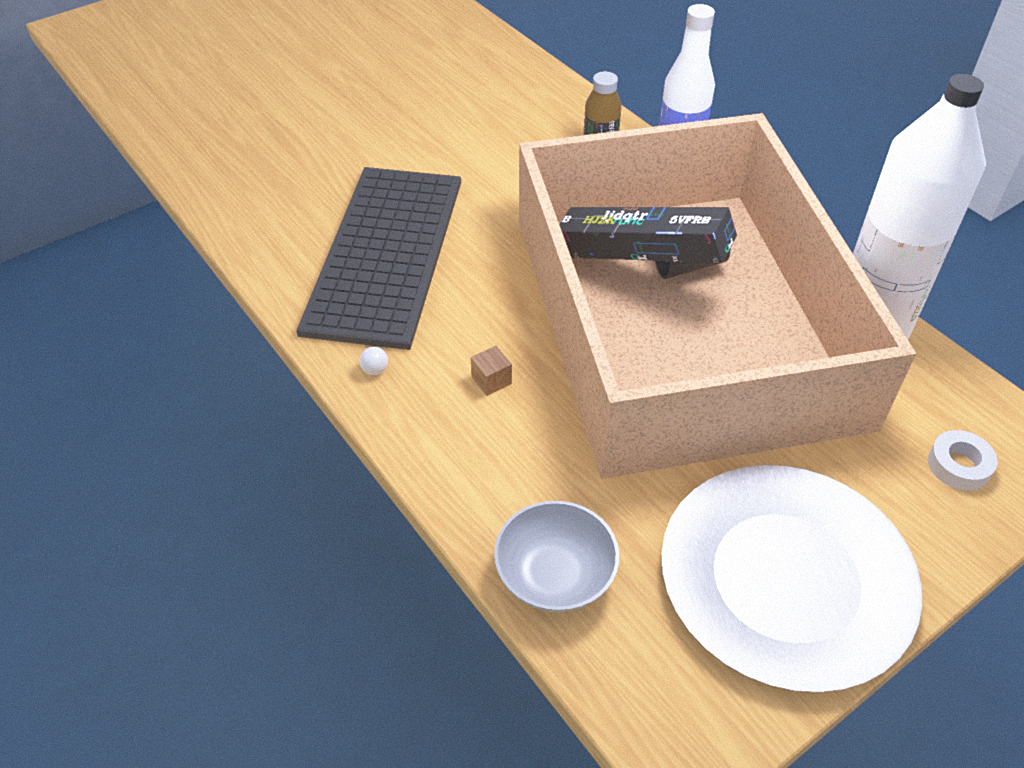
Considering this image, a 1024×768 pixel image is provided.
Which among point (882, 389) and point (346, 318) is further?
point (346, 318)

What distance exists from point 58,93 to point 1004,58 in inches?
77.01

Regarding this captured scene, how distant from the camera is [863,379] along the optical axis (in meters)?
0.942

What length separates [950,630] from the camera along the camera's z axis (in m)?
1.592

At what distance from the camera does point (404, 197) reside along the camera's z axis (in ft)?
4.069

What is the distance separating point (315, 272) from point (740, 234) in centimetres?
52.3

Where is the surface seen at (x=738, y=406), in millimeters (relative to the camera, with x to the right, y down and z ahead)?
(216, 21, 933)

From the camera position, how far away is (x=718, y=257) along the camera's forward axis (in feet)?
3.412

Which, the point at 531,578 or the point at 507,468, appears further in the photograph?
the point at 507,468

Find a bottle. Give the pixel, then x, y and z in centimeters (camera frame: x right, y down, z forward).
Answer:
[922, 200], at (39.2, -17.5, 93.5)

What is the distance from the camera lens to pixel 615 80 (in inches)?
48.20

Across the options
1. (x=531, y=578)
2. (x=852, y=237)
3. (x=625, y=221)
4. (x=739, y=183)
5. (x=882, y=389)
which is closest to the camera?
(x=531, y=578)

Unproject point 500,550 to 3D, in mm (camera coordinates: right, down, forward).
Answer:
(-11, 152, 896)

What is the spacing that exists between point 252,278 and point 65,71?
0.571 m

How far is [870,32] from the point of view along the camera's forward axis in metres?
2.791

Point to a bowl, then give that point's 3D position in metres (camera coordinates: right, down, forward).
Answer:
(556,556), at (0.042, 0.162, 0.917)

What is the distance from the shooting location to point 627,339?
1099 millimetres

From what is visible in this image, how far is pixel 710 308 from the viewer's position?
1131 mm

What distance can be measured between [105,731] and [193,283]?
38.66 inches
